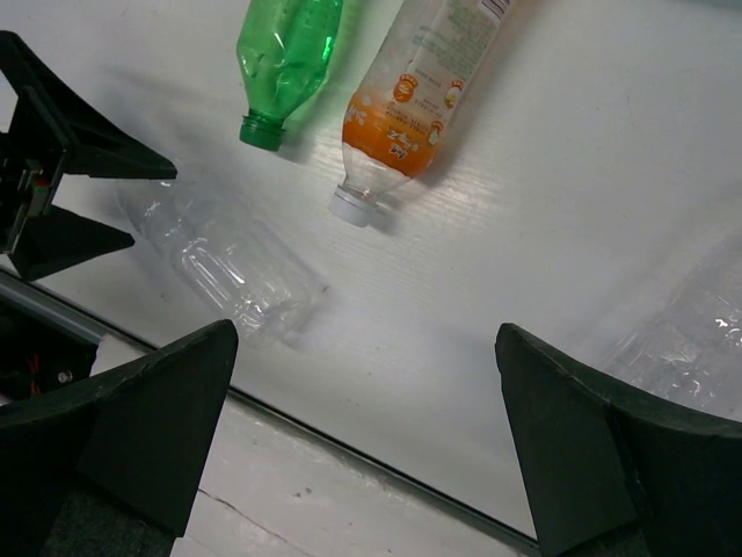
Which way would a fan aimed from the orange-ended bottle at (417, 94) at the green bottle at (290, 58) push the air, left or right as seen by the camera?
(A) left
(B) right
A
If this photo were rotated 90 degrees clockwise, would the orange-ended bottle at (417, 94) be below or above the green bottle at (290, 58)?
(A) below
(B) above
A
